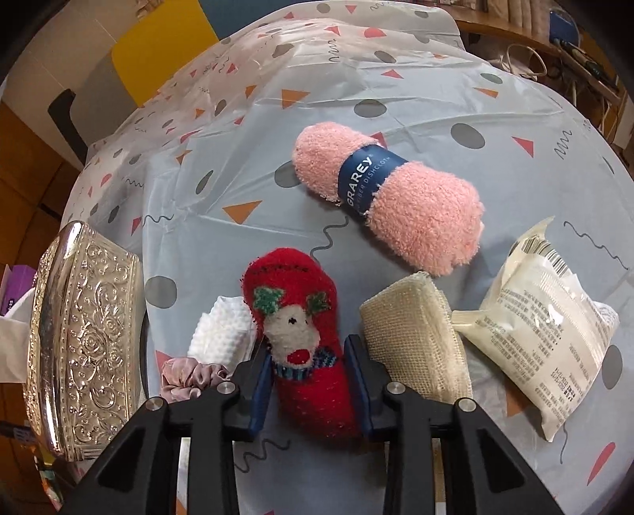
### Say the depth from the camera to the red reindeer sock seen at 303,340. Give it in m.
~0.093 metres

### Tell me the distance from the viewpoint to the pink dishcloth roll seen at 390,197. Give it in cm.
~10.9 centimetres

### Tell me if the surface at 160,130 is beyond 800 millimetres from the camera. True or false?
False

